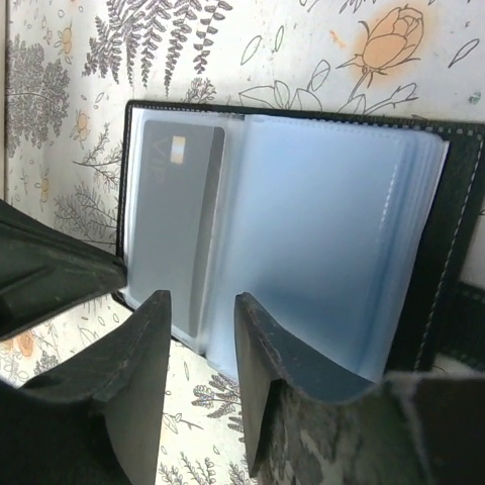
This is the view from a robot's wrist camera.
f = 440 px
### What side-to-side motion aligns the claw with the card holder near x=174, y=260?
1.2 centimeters left

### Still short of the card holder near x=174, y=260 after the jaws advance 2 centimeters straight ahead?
yes

